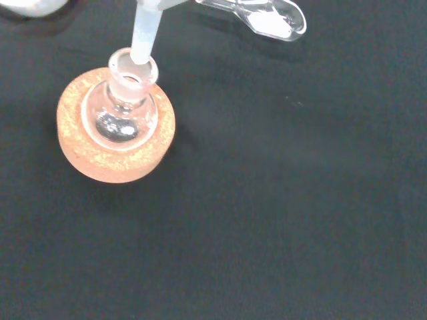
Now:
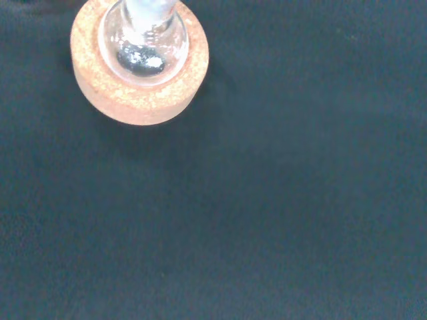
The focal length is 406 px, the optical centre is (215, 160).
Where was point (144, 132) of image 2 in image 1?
[119, 189]
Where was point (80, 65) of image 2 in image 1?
[64, 135]
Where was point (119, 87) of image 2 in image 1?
[98, 152]
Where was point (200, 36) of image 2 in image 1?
[168, 108]
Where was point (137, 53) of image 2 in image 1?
[113, 124]
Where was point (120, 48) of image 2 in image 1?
[99, 120]
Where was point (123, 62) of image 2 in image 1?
[102, 131]
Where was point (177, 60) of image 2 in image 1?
[148, 128]
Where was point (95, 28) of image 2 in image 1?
[78, 104]
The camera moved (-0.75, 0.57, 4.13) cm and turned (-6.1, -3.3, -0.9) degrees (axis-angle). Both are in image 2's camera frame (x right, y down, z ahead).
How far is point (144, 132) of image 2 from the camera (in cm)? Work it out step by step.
Match in image 1: (119, 189)
Lens distortion: small
With the camera's turn undone = (119, 189) rotated by (6.1, 3.3, 0.9) degrees = (143, 144)
Disparity in y = 144 - 132 = 12 px
Pixels from centre = 144 - 160 = -16 px
Depth = (focal length · move down - pixels from centre · move ahead) / disparity = (406 · 0.57 - (-16) · 4.13) / 12 = (231.42 - (-66.08)) / 12 = 297.5 / 12 = 24.8 cm
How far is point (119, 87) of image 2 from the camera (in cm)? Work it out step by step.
Match in image 1: (98, 152)
Lens distortion: small
With the camera's turn undone = (98, 152) rotated by (6.1, 3.3, 0.9) degrees = (123, 107)
Disparity in y = 107 - 87 = 20 px
Pixels from centre = 107 - 160 = -53 px
Depth = (focal length · move down - pixels from centre · move ahead) / disparity = (406 · 0.57 - (-53) · 4.13) / 20 = (231.42 - (-218.89)) / 20 = 450.31 / 20 = 22.5 cm
